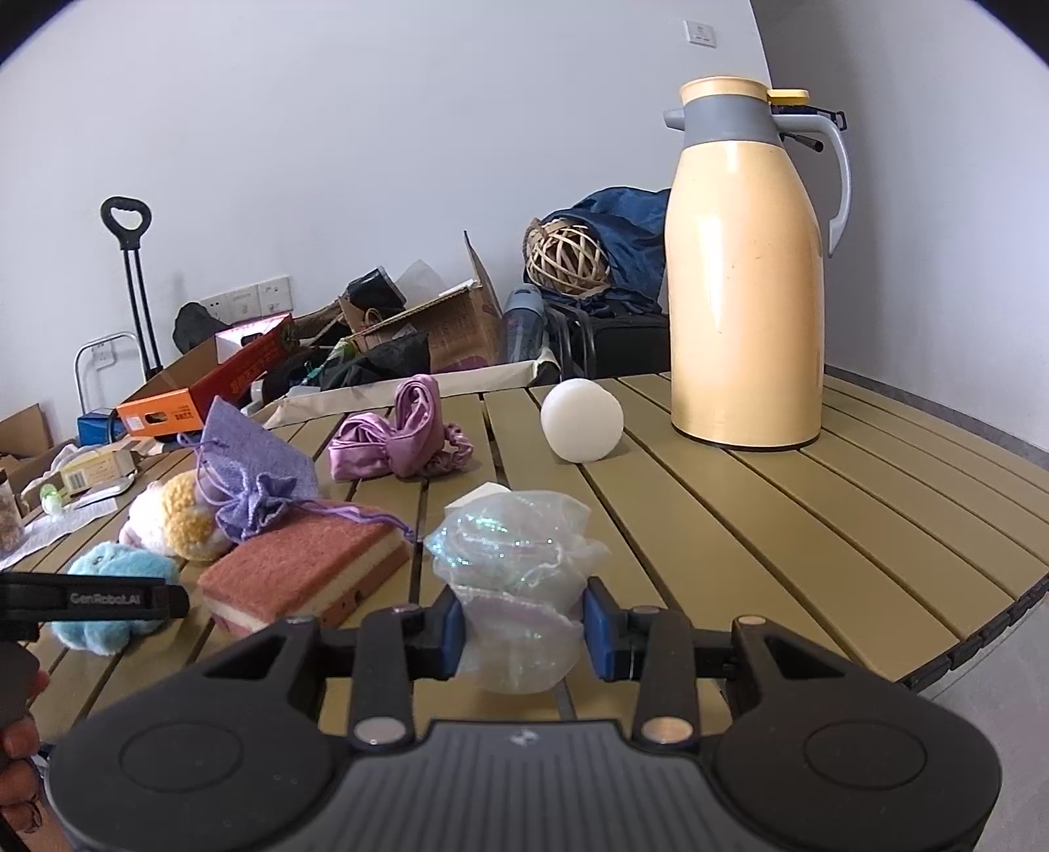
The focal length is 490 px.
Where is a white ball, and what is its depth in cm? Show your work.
Location: (581, 418)
Endpoints: (545, 398), (615, 445)
Apparent size = sqrt((615 - 545)**2 + (445 - 398)**2) = 84 px
Real size ~ 6.5 cm
Depth = focal length * real size / apparent size = 490 * 6.5 / 84 = 37.9 cm
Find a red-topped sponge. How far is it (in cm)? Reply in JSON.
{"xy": [315, 563], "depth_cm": 21.0}
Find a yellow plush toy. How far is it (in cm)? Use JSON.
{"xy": [169, 519], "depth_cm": 25.7}
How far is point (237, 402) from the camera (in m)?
0.709
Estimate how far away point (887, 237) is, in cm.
164.4
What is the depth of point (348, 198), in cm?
98.0
